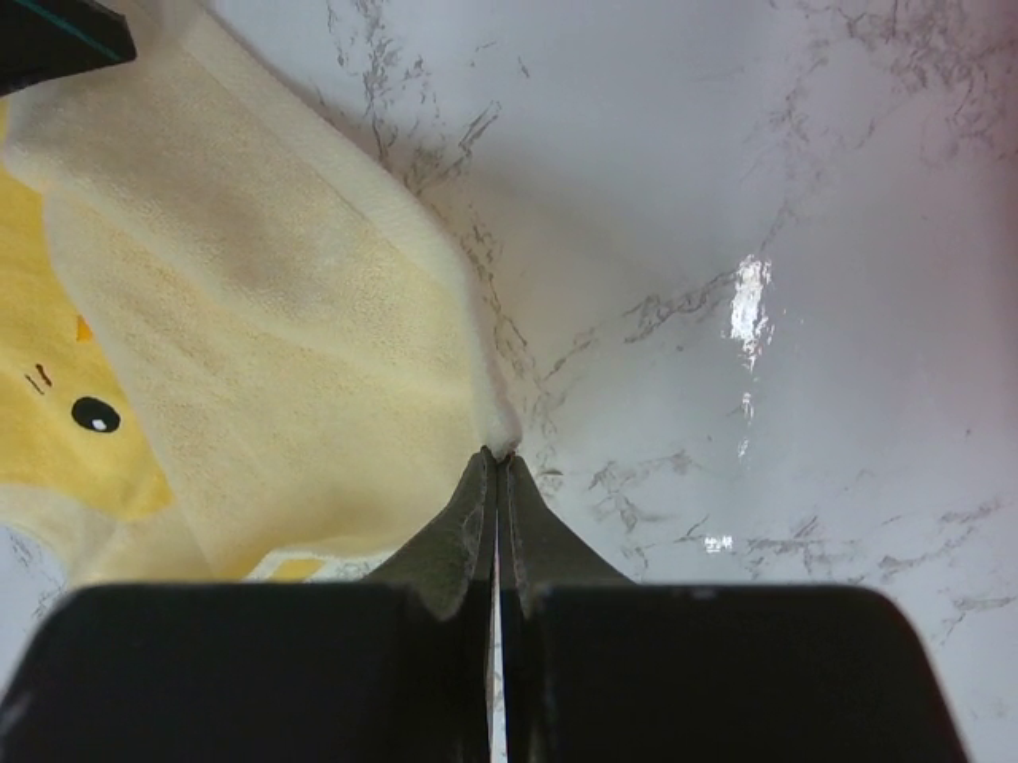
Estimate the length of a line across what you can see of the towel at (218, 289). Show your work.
Real span ≈ 14.5 cm
Endpoints: (69, 295), (474, 281)
Span in the image = √((474 − 69)² + (295 − 281)²) = 405 px
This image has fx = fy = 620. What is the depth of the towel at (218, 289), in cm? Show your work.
Depth = focal length × real span / span in the image = 620 × 14.5 / 405 = 22.2 cm
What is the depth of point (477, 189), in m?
0.209
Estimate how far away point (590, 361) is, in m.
0.217
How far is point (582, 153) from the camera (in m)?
0.196
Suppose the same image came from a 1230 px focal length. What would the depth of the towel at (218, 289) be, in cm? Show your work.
Depth = focal length × real span / span in the image = 1230 × 14.5 / 405 = 44.0 cm
